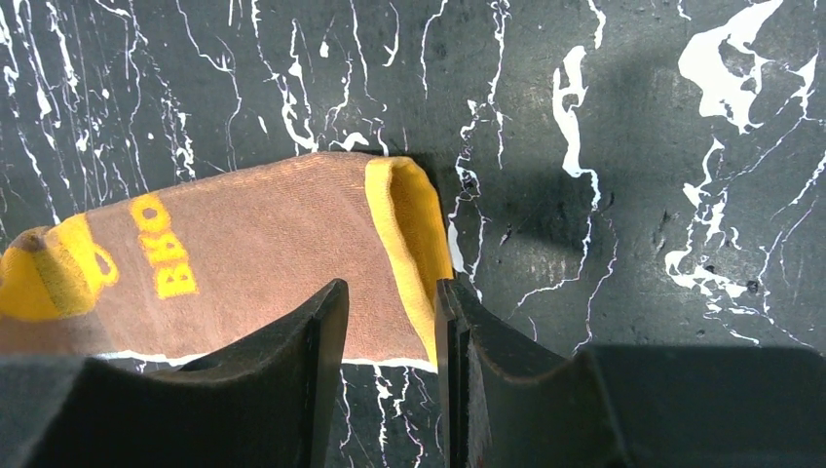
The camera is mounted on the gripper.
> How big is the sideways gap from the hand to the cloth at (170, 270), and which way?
6.6 inches left
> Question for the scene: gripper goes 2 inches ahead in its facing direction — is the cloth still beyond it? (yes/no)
yes
